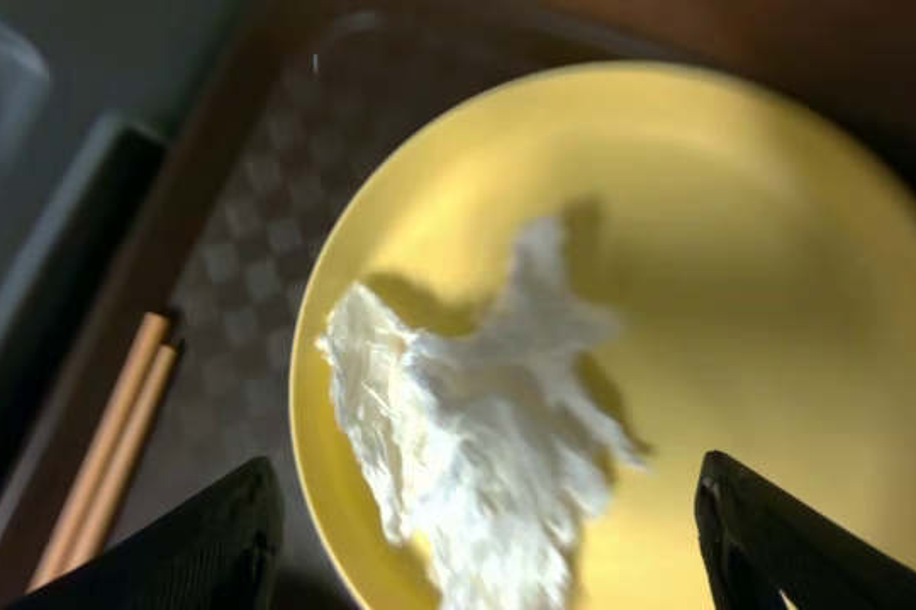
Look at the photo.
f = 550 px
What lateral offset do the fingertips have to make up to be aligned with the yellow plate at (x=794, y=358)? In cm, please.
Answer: Maybe 9.0 cm to the right.
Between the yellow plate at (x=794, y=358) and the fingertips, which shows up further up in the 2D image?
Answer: In the 2D image, the yellow plate at (x=794, y=358) appears further up.
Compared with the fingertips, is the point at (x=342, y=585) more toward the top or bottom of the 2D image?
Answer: The point at (x=342, y=585) is closer to the bottom edge than the fingertips.
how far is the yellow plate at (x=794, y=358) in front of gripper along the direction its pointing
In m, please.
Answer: Roughly 0.065 m ahead of the tips.
